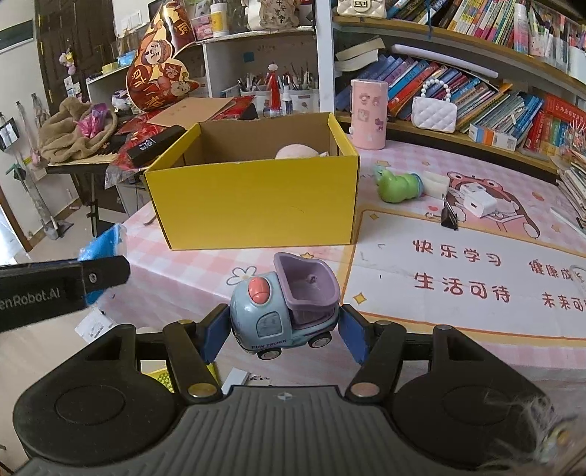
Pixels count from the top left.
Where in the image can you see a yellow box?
(256,205)
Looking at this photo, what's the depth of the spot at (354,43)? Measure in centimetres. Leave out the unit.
64.3
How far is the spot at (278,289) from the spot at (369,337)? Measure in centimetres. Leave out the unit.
4.3
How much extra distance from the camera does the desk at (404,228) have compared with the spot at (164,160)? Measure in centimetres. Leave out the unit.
5.0
